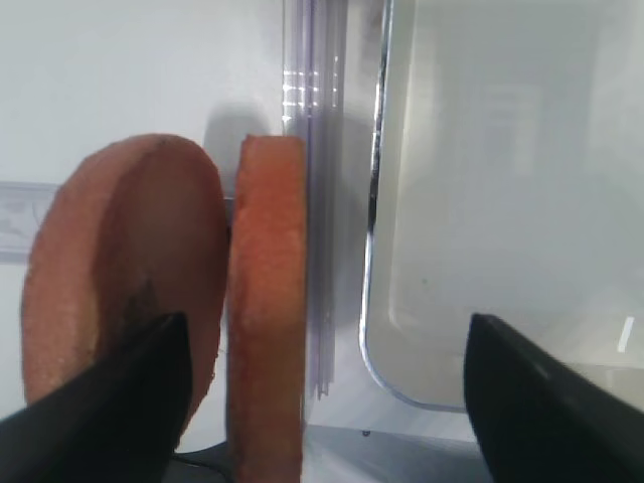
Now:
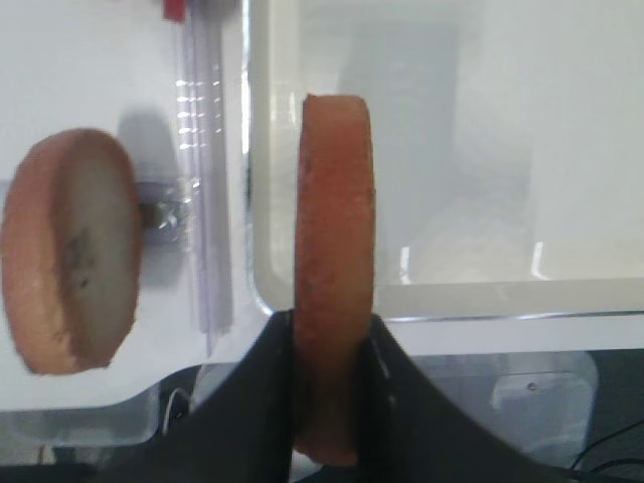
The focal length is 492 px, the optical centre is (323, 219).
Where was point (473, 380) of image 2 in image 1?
out of view
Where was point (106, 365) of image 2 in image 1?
hidden
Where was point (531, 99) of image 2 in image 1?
out of view
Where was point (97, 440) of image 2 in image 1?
out of view
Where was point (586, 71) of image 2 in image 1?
out of view
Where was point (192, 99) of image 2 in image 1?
[302, 95]
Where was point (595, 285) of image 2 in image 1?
out of view
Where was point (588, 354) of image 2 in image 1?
out of view
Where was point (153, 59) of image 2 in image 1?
[255, 43]
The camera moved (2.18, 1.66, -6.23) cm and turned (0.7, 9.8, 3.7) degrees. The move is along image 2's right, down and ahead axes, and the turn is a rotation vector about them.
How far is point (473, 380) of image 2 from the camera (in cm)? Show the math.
Same point in image 1: out of view, so can't triangulate
Depth ≈ 30.2 cm
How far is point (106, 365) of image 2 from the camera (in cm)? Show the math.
Same point in image 1: hidden, so can't triangulate
Depth ≈ 20.0 cm
